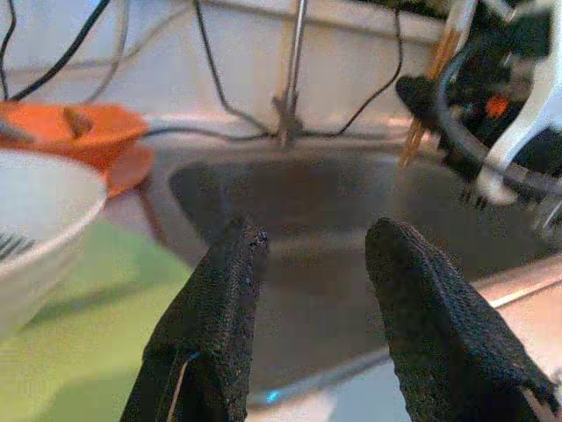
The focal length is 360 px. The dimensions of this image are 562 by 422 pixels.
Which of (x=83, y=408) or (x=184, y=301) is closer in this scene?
(x=184, y=301)

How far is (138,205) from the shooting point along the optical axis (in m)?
0.328

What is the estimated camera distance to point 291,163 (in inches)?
22.45

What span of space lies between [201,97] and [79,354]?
473mm

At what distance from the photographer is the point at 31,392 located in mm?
131

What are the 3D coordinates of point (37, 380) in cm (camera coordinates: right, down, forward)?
(-9.4, 6.4, 13.5)

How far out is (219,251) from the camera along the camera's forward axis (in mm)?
81

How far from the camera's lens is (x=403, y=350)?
77mm

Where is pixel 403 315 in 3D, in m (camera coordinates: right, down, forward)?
(0.026, 0.022, 0.078)

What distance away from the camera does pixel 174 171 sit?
0.428 m

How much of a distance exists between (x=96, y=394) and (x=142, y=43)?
1.531ft

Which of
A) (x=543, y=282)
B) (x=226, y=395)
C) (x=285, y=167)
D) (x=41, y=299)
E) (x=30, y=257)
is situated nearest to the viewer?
(x=226, y=395)

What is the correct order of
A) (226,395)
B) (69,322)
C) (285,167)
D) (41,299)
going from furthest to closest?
(285,167), (69,322), (41,299), (226,395)

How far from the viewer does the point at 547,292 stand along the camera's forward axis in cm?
25.1

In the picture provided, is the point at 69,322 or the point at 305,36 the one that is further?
the point at 305,36

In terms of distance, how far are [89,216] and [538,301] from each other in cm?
27.9

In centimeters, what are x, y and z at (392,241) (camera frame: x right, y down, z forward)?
(2.7, 0.7, 8.8)

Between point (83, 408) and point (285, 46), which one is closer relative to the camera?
point (83, 408)

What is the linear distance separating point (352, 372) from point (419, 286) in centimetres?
11.8

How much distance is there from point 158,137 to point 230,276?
507mm

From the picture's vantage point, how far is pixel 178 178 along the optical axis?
44.1 centimetres

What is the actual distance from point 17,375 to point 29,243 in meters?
0.071

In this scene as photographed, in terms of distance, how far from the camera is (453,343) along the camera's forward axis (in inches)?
2.38
